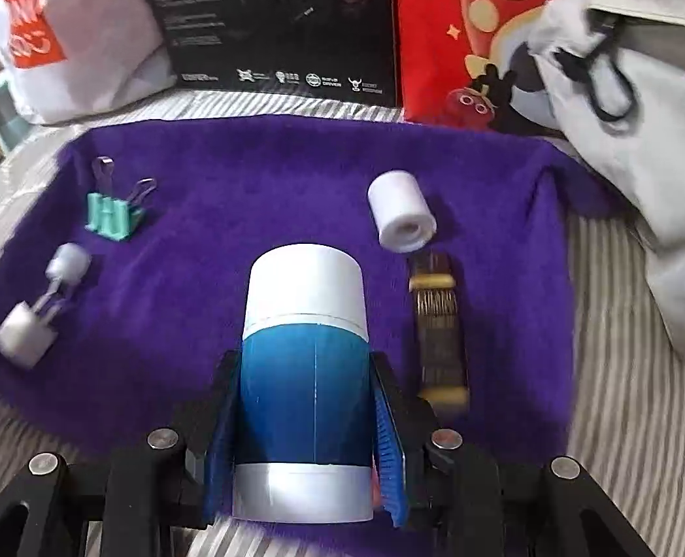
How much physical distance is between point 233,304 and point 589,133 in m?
0.191

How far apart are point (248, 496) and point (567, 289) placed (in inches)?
5.72

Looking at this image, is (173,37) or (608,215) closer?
(608,215)

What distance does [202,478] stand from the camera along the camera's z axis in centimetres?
6.9

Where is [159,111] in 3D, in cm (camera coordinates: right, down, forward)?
(-16.9, -15.6, 32.3)

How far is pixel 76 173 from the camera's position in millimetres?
248

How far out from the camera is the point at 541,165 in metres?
0.187

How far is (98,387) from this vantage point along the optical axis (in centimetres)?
18.3

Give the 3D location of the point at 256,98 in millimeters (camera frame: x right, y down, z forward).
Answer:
(-71, -153, 311)

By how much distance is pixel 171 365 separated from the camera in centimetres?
18.7

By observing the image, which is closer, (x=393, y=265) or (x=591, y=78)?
(x=591, y=78)

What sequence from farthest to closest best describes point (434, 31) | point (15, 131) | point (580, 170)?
point (15, 131), point (434, 31), point (580, 170)

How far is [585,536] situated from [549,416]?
83mm

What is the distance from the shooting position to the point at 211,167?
252mm

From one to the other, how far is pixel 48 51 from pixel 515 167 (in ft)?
1.226

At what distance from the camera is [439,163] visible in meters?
0.216

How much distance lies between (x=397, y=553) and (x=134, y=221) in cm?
23.8

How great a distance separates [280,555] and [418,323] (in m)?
0.120

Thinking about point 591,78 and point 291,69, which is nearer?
point 591,78

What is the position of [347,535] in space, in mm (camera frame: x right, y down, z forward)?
(4, 104, 139)

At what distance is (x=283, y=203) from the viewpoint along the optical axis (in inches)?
9.25

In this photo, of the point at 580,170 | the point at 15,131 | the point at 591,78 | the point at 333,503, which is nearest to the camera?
the point at 333,503

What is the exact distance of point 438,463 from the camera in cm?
7.8
